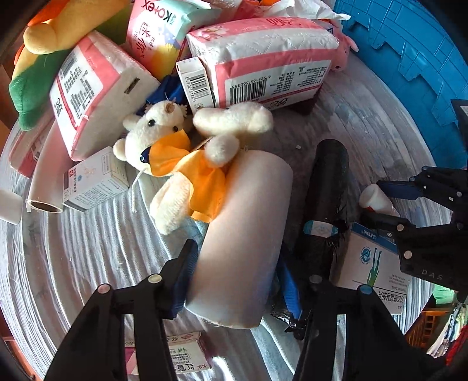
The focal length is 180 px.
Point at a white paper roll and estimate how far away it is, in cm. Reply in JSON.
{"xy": [243, 231], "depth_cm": 8.9}
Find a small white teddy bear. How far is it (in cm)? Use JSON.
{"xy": [164, 141], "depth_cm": 10.4}
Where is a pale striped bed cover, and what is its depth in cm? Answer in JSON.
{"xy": [96, 240], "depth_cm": 12.0}
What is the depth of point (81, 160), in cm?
11.1
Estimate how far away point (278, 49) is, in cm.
8.7
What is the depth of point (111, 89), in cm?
8.4
